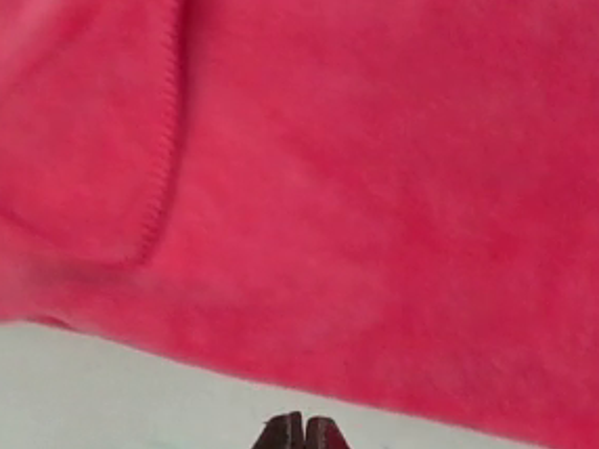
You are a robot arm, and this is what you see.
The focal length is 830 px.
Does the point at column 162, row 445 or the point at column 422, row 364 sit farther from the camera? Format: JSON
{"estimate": "point at column 162, row 445"}

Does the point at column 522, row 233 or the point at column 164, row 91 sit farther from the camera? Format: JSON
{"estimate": "point at column 164, row 91"}

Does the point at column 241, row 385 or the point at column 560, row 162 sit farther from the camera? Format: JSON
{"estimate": "point at column 241, row 385"}

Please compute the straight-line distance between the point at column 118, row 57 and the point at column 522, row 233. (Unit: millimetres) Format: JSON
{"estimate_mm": 149}

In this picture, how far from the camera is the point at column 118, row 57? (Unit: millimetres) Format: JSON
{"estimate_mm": 293}

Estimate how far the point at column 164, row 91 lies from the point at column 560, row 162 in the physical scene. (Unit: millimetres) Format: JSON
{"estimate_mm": 132}

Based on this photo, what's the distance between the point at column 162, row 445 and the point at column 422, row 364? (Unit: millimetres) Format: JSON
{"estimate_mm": 126}

